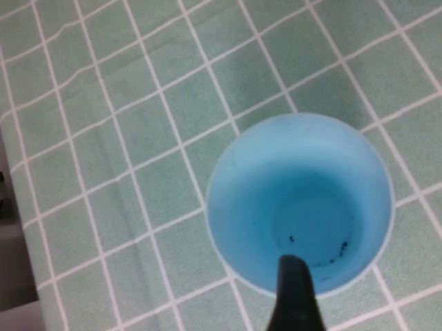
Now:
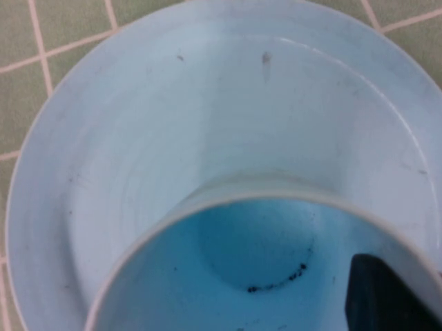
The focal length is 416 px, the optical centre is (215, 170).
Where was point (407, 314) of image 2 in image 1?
on the gripper
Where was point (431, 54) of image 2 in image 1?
out of view
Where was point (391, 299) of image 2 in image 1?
on the gripper
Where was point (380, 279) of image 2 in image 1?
on the gripper
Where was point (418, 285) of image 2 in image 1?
on the gripper
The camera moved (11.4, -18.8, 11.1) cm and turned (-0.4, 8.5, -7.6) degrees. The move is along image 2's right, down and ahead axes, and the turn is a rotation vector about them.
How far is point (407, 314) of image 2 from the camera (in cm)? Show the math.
Same point in image 1: it moves with the camera, so can't triangulate
Depth ~ 8.4 cm
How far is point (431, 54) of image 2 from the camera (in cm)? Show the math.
Same point in image 1: out of view, so can't triangulate
Depth ~ 21.5 cm
